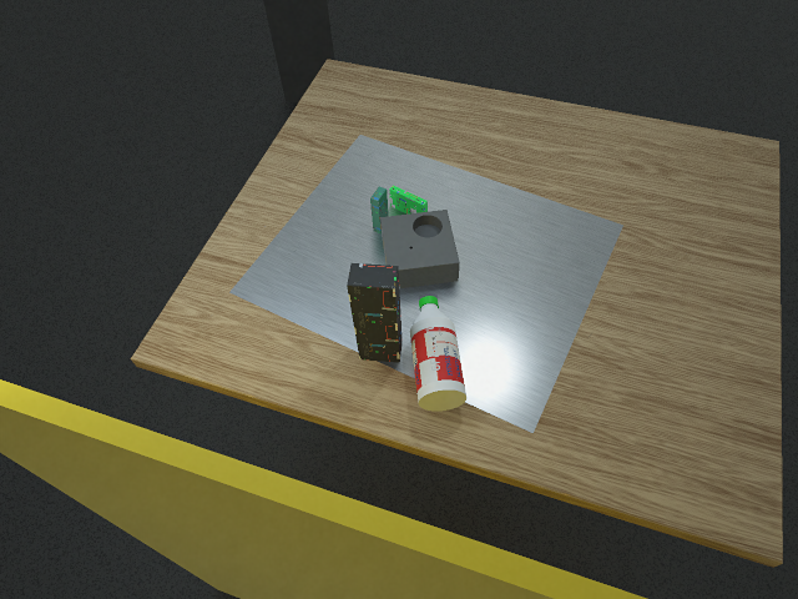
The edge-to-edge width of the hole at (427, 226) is 50 mm.
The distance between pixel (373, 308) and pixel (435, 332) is 116 mm.
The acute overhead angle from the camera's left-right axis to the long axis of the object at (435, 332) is 85°.
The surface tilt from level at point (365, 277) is 0°.
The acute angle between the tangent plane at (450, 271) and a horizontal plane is 90°.
